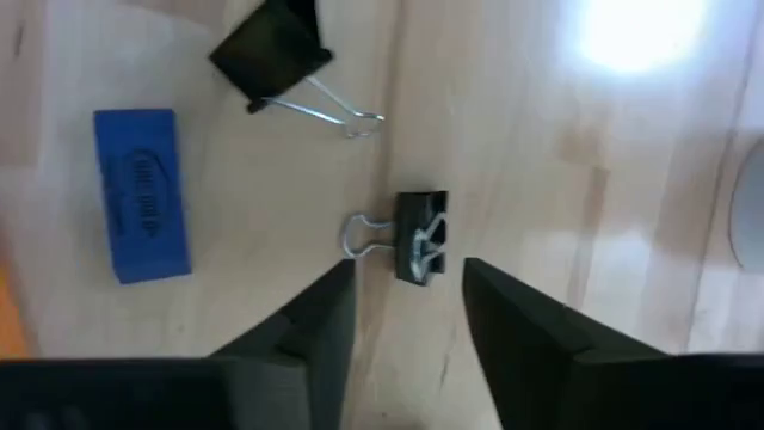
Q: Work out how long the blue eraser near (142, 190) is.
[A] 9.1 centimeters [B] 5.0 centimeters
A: B
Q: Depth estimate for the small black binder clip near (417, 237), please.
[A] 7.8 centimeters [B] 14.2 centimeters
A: B
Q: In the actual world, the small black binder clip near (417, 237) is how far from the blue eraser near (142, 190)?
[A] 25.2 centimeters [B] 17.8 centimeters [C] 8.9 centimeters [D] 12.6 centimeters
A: C
